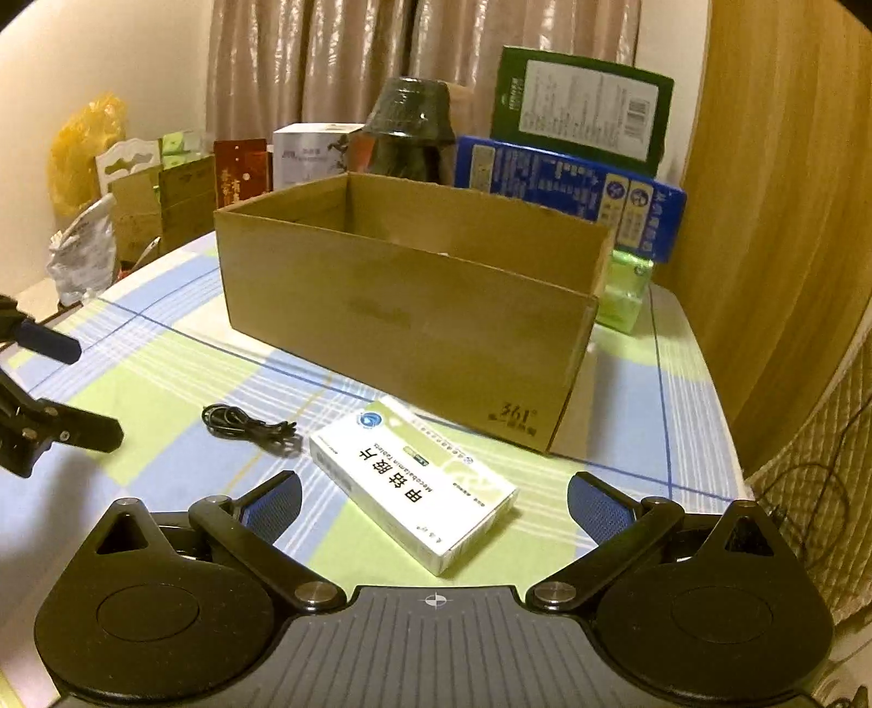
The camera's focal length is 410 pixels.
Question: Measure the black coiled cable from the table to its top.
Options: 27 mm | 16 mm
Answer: 16 mm

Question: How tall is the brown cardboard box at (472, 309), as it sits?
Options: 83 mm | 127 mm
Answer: 127 mm

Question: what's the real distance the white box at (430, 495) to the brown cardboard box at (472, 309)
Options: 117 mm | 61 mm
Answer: 117 mm

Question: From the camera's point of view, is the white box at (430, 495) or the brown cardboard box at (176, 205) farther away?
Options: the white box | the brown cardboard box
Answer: the brown cardboard box

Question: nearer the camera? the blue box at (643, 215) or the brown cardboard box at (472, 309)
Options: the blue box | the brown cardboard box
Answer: the brown cardboard box

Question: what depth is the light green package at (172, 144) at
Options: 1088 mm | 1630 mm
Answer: 1088 mm

